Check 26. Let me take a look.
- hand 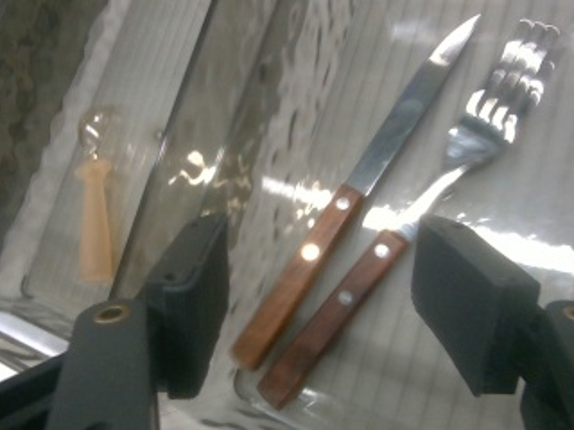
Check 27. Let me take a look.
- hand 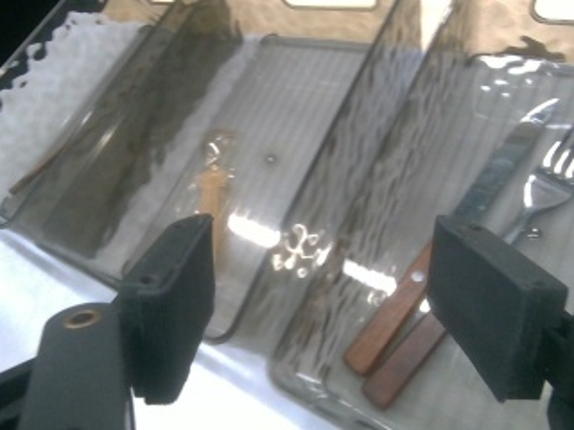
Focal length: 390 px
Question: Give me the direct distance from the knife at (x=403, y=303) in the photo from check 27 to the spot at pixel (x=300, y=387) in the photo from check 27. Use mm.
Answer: Approx. 79mm.

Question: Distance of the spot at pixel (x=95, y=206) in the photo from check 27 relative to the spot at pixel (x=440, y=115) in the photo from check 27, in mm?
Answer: Approx. 259mm.

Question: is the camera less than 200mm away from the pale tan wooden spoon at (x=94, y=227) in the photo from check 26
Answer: No.

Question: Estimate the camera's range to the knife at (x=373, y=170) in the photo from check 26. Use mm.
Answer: Approx. 198mm.

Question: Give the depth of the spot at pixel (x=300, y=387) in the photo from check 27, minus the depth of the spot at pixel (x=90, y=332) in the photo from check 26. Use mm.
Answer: 101mm.

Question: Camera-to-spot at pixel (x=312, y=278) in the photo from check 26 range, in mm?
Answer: Approx. 191mm.

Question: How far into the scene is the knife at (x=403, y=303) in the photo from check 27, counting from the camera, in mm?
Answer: Approx. 211mm.

